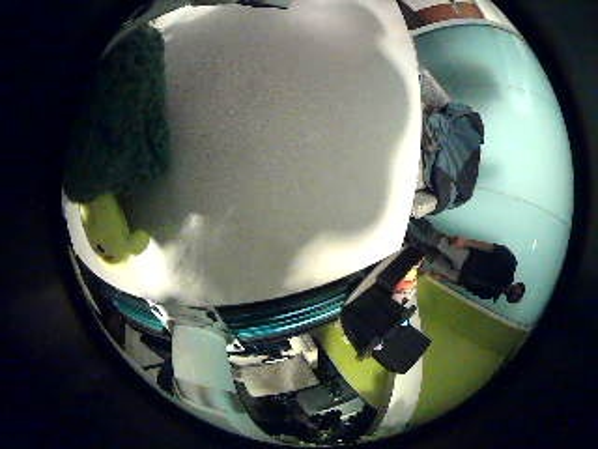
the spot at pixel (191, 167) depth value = 7.5 cm.
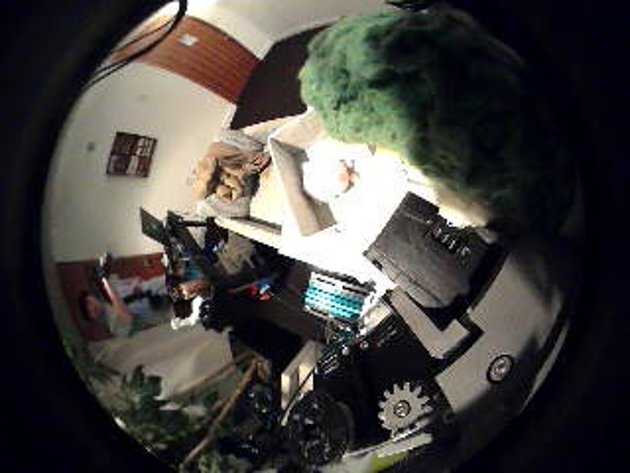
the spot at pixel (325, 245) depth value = 49.4 cm.
